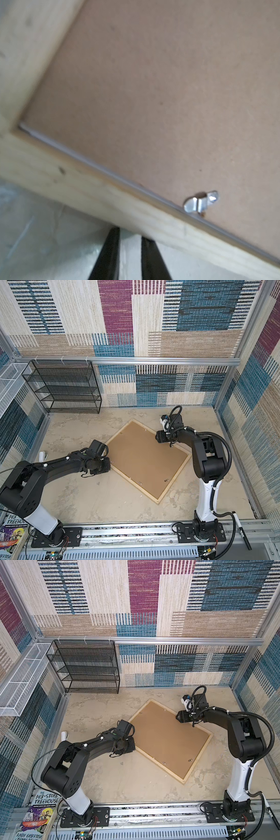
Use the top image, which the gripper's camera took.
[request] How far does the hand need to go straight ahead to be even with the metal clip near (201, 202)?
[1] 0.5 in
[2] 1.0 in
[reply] 1
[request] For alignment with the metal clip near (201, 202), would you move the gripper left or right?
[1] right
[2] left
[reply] 1
